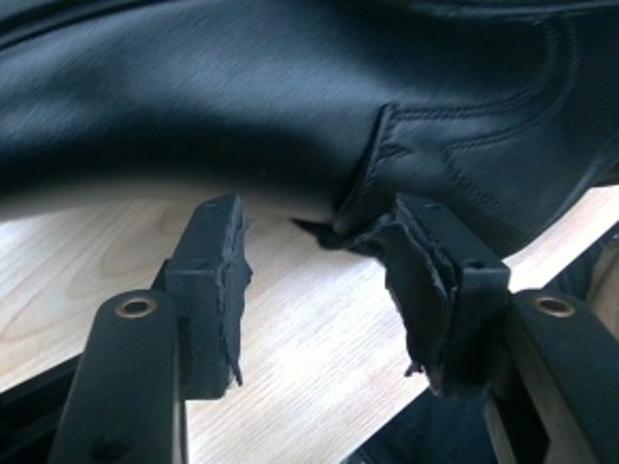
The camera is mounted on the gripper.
[request] Distance, the spot at 266,350 to the spot at 594,209 in m? Round it.
[reply] ~0.19 metres
[request] Estimate the distance between the camera and the spot at 562,111. Answer in m. Round it.
[reply] ~0.15 metres
[request] The spot at 360,309 — depth in m? Round it.
[reply] ~0.22 metres
[request] Camera distance of the spot at 266,350 in m? Round it.
[reply] ~0.21 metres
[request] Give me the range from the camera to the spot at 432,88. Answer in m. Round it.
[reply] ~0.13 metres
[request] Find the depth of the spot at 524,28. Answer in m. Round it.
[reply] ~0.15 metres
